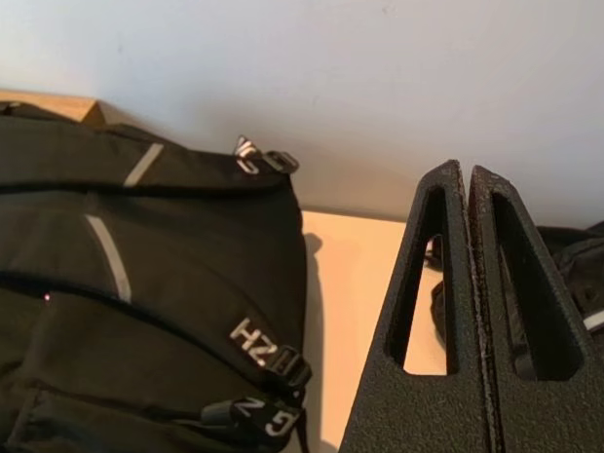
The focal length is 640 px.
Say the depth of pixel column 421, row 432. No need to be exact. Spell it out. -> seven centimetres
Can you tell how far pixel column 147, row 175 is from the camera? No need to be exact. Spell it out. -> sixty centimetres
depth from camera for pixel column 74, row 337
No need to be exact. Spell it out. -> fifty-one centimetres
What's the extra depth of pixel column 169, row 118 beyond pixel column 52, row 393? No need to be exact. Spell it out. -> thirty-three centimetres
distance camera pixel column 233, row 27
No need to be exact. Spell it out. -> sixty-nine centimetres
What is the distance between the camera and pixel column 378, row 250? No need to be exact. Spell it out. -> eighty centimetres
